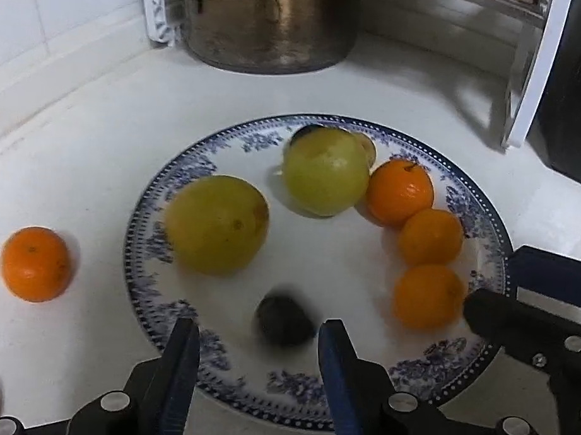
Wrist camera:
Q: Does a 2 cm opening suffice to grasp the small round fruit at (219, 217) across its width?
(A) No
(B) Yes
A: (A) No
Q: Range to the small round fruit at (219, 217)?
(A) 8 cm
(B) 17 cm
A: (B) 17 cm
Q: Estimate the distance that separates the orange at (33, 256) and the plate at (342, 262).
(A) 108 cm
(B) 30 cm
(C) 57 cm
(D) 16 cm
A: (D) 16 cm
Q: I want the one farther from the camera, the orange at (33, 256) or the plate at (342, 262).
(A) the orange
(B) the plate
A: (B) the plate
